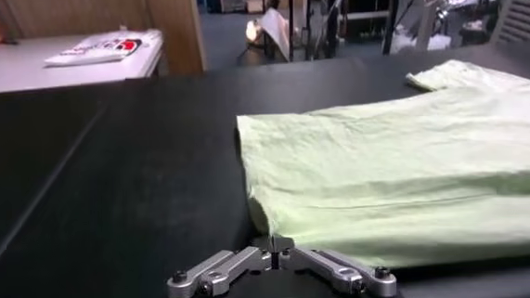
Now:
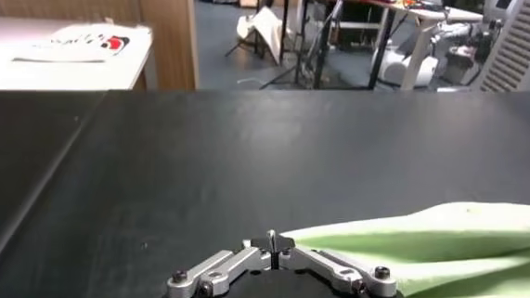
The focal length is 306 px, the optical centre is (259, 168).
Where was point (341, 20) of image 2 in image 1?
[347, 12]
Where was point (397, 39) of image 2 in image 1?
[407, 23]
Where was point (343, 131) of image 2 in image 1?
[336, 88]
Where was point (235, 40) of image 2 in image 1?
[245, 44]
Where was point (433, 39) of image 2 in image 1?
[441, 15]
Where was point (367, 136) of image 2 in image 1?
[357, 90]
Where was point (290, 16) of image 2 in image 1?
[297, 15]
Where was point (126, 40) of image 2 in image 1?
[139, 41]
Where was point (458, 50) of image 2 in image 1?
[472, 25]
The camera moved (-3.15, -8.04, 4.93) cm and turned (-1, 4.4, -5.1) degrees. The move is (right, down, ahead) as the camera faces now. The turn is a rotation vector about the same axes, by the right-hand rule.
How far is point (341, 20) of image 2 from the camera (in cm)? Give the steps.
Match in image 1: (347, 12)
Lens distortion: small
With the camera's turn undone = (347, 12) rotated by (1, -4.4, 5.1) degrees = (336, 16)
Parallax in x = 336 - 341 = -5 px, too small to triangulate
Estimated depth ≈ 367.0 cm
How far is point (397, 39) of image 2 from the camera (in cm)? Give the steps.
Match in image 1: (407, 23)
Lens distortion: small
With the camera's turn undone = (407, 23) rotated by (1, -4.4, 5.1) degrees = (392, 34)
Parallax in x = 392 - 397 = -5 px, too small to triangulate
Estimated depth ≈ 325.7 cm
